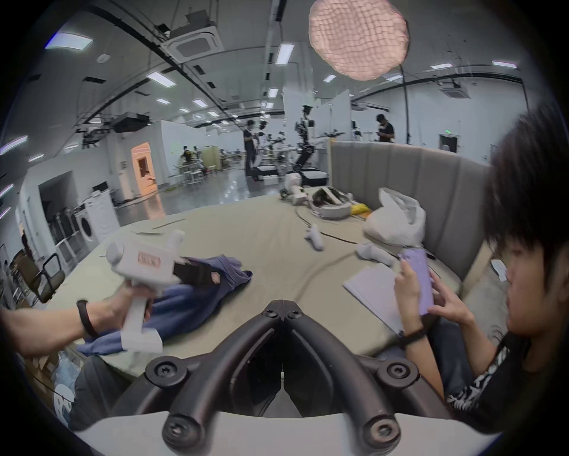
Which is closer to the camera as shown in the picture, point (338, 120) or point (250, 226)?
point (250, 226)

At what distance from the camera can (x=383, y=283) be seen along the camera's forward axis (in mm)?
409

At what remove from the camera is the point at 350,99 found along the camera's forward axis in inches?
82.58

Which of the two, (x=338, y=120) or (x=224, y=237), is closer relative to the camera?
(x=224, y=237)

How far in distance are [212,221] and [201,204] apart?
100.59 inches

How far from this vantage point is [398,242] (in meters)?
0.513

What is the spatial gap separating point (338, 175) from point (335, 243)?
0.719 metres

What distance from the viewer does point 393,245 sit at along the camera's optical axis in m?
0.533

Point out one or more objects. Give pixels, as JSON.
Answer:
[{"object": "seated person", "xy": [481, 343]}]

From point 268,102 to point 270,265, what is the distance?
8837 mm

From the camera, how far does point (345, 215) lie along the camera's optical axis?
29.95 inches

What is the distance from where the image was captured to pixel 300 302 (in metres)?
0.393

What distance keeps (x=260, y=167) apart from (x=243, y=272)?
13.152 ft

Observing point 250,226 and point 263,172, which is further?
point 263,172

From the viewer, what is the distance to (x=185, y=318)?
0.306m

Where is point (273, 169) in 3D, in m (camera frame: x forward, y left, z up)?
(4.010, 0.278, 1.462)

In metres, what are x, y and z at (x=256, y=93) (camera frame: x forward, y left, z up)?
(6.419, 1.354, 6.563)

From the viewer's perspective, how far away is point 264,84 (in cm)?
610.6
